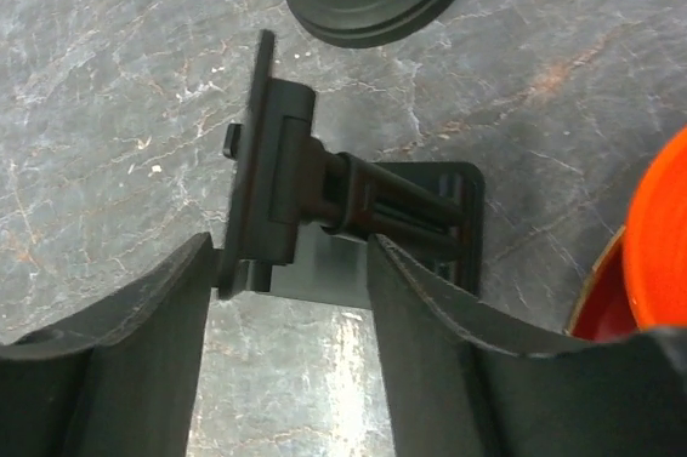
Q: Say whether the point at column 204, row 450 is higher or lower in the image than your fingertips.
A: Lower.
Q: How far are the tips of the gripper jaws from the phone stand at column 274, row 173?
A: About 2.9 cm.
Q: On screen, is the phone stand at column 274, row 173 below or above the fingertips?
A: Above.
